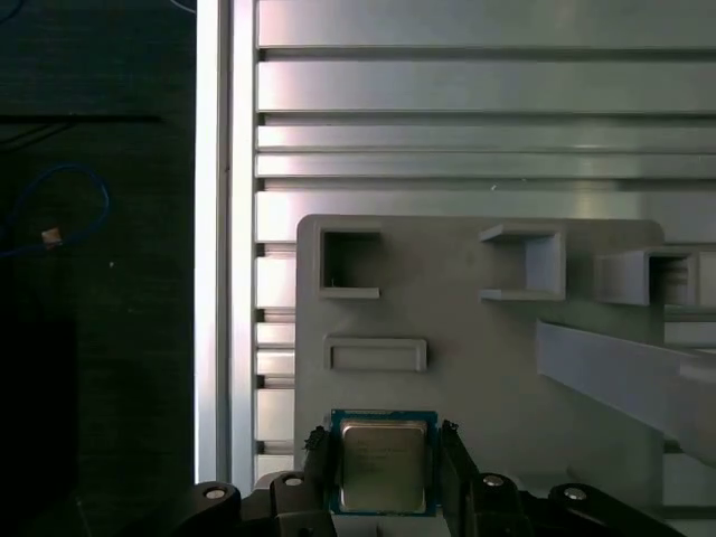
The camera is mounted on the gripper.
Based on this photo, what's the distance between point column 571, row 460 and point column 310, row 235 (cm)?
20.3 centimetres

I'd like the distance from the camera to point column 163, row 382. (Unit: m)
1.112 metres from the camera.

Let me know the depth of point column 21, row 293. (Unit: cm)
About 112.1 centimetres from the camera.

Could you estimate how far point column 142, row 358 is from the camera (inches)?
The depth is 43.9 inches.

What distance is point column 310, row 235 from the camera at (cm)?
It's about 26.3 centimetres away.

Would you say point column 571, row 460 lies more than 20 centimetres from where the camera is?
Yes

